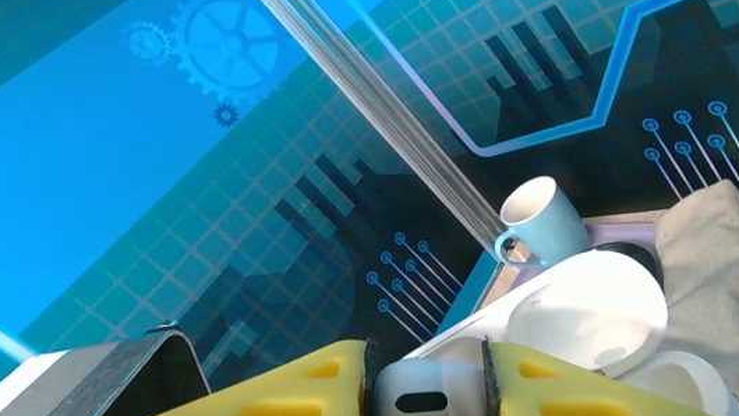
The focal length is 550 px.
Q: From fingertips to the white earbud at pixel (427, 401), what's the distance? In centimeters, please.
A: 1.7 centimeters
